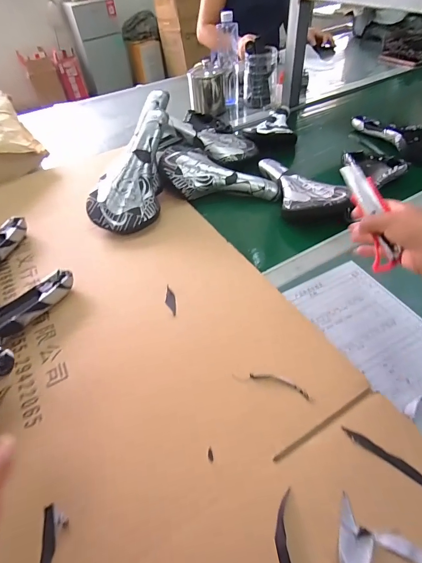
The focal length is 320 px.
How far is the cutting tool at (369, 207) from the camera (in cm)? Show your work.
Edge pixels: (350, 158), (388, 271)
Actual span parallel to the image plane ≈ 15.4 cm
Apparent span = √((388 - 350)² + (271 - 158)²) = 119 px
Depth = focal length · actual span / apparent span = 320 · 15.4 / 119 = 41.4 cm
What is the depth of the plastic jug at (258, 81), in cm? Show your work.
Edge pixels: (266, 46), (263, 108)
Actual span parallel to the image plane ≈ 18.9 cm
Apparent span = √((266 - 263)² + (108 - 46)²) = 62 px
Depth = focal length · actual span / apparent span = 320 · 18.9 / 62 = 97.5 cm
